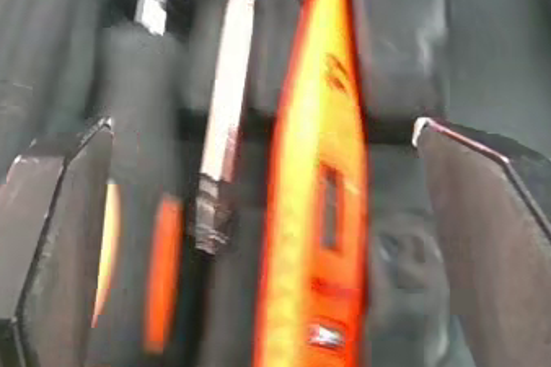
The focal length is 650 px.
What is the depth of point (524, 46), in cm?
14.9
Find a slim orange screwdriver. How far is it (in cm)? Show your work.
Location: (310, 286)
Endpoints: (269, 190), (365, 194)
Size in pixels = sqrt((365 - 269)^2 + (194 - 190)^2) = 96 px
Real size ≈ 1.8 cm
Distance from the camera = focal length * real size / size in pixels = 650 * 1.8 / 96 = 12.2 cm
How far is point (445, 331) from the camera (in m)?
0.109
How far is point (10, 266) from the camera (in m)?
0.081
